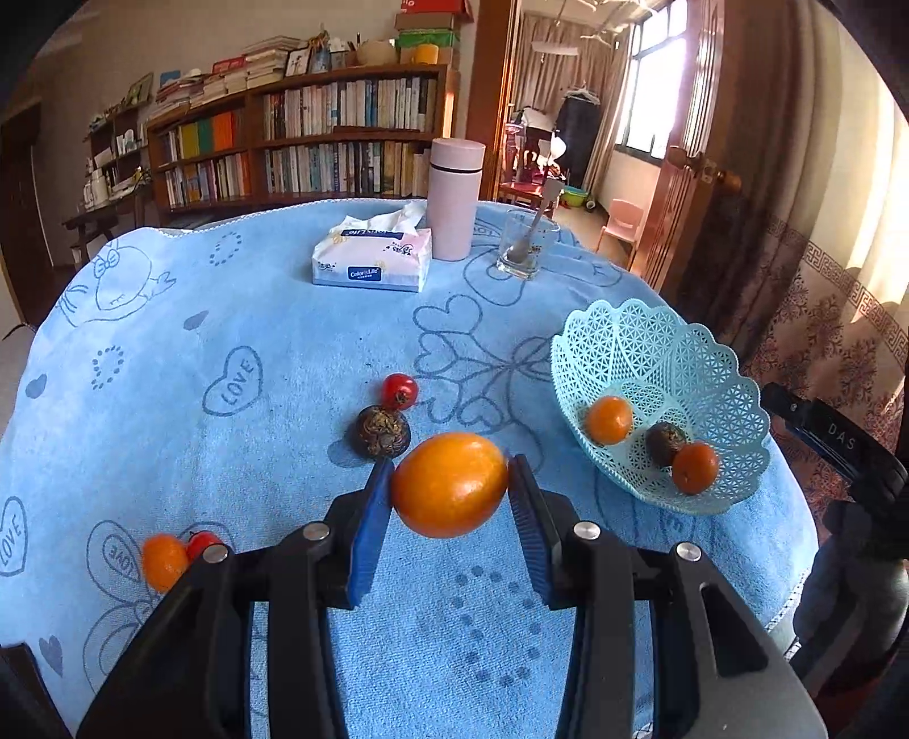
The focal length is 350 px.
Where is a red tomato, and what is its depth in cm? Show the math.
Position in the image: (399, 391)
Opposite edges: (381, 391), (418, 391)
Apparent span = 418 − 381 = 37 px
Real span ≈ 2.8 cm
Distance = focal length × real span / apparent span = 350 × 2.8 / 37 = 26.5 cm
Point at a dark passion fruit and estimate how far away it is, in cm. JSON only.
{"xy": [663, 442], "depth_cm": 23.4}
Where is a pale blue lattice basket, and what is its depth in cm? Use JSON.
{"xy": [711, 364], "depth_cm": 27.6}
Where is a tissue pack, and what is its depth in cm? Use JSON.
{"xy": [370, 262], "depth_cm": 35.3}
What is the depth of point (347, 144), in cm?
108.0
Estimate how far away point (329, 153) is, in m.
1.111
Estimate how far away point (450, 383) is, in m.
0.291
